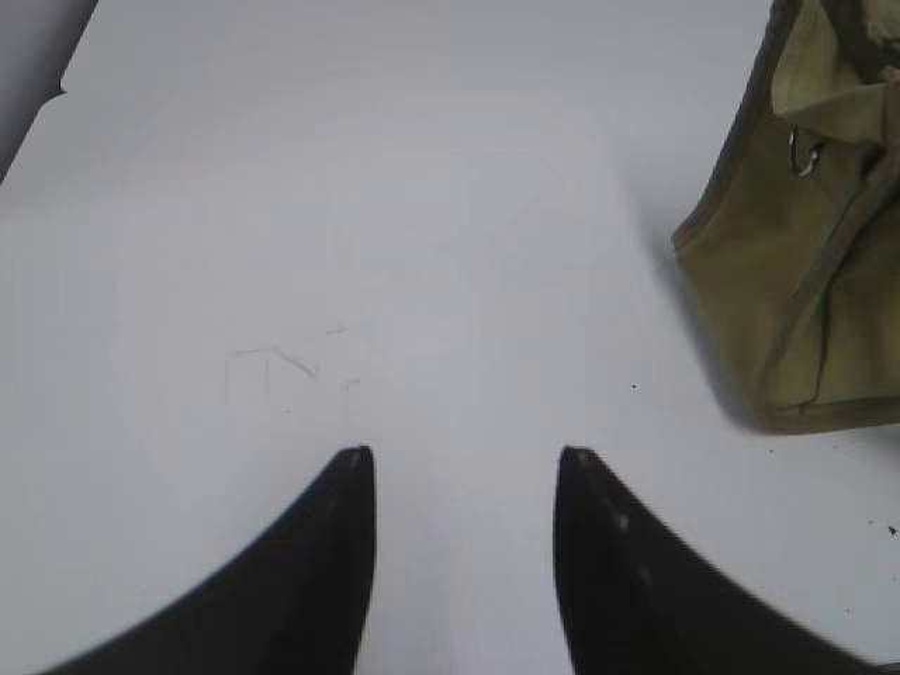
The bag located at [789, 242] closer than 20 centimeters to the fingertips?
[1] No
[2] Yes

[1]

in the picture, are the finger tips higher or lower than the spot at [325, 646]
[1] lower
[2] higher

[2]

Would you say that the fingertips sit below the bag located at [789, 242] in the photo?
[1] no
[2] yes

[2]

